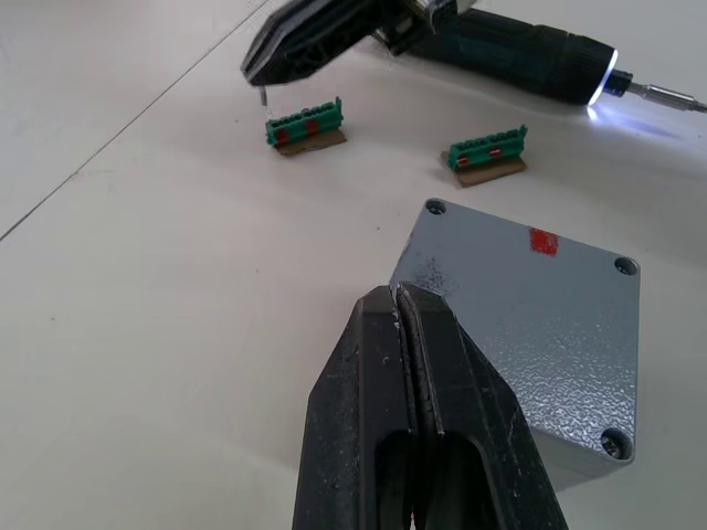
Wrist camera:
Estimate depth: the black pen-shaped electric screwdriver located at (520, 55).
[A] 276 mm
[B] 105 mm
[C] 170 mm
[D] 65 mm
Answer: [A] 276 mm
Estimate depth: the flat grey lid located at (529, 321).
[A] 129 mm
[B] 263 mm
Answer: [A] 129 mm
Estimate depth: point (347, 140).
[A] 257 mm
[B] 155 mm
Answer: [A] 257 mm
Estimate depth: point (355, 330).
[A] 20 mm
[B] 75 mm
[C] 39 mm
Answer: [B] 75 mm
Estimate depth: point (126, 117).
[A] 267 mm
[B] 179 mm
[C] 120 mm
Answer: [A] 267 mm
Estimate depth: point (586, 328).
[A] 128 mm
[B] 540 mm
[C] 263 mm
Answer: [A] 128 mm
